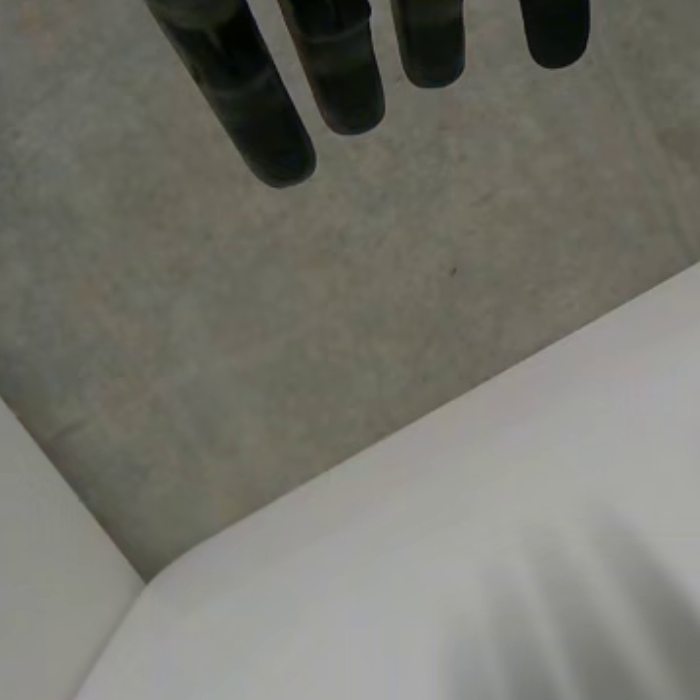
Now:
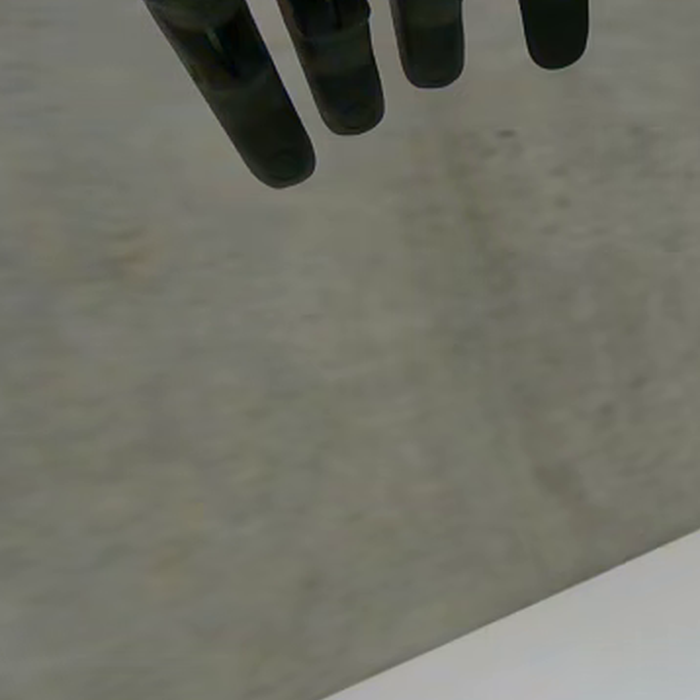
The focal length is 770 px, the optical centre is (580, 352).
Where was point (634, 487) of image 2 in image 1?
out of view
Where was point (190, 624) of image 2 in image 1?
[352, 315]
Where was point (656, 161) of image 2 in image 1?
out of view
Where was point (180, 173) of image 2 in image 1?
out of view
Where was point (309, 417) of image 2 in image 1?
[424, 97]
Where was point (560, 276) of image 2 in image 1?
out of view
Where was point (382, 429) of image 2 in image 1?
[497, 103]
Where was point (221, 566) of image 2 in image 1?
[369, 256]
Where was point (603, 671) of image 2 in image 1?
out of view
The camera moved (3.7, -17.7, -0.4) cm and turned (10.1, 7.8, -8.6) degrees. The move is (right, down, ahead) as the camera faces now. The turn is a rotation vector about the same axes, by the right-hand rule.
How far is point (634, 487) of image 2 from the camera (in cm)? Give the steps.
In image 1: out of view, so can't triangulate
Depth by eye ≈ 76.1 cm
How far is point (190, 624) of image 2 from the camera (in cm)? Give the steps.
In image 1: (352, 315)
Lens distortion: small
With the camera's turn undone = (352, 315) rotated by (-10.1, -7.8, 8.6) degrees = (230, 409)
Parallax in y = 409 − 624 = -215 px
Pixels from centre = 409 − 352 = 57 px
Depth = (focal length × move down − pixels from centre × move ahead) / parallax = (770 × (-17.7) − 57 × (-0.4)) / (-215) = (-13629 − (-22.8)) / (-215) = -13606.2 / (-215) = 63.3 cm
